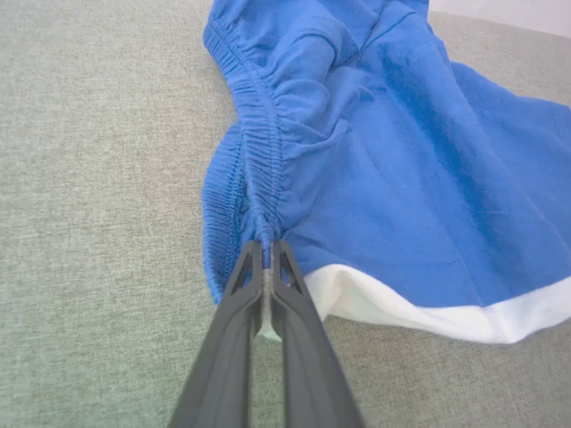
For pixel (x=470, y=229) versus the waistband @ (x=261, y=148), closer to the camera is the waistband @ (x=261, y=148).
A straight line from pixel (x=353, y=117) to the waistband @ (x=261, y=148) would be 73 mm long.
The depth of pixel (x=219, y=246) is 115 mm.
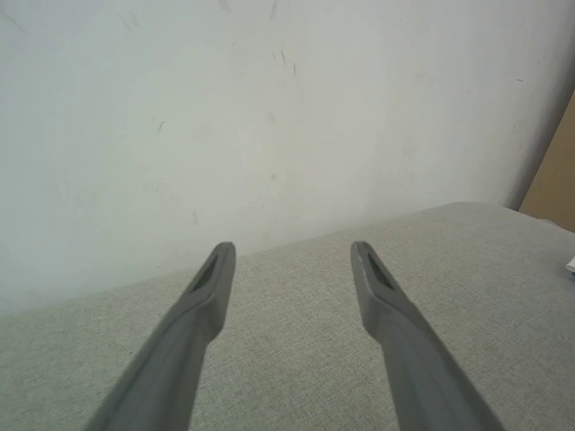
For the scuffed white wall @ (x=162, y=120) versus pixel (x=51, y=63), closer to the camera is pixel (x=51, y=63).
A straight line from pixel (x=51, y=63) to the scuffed white wall @ (x=162, y=120) would be 110 mm long.
The depth of pixel (x=253, y=241) is 498 mm.
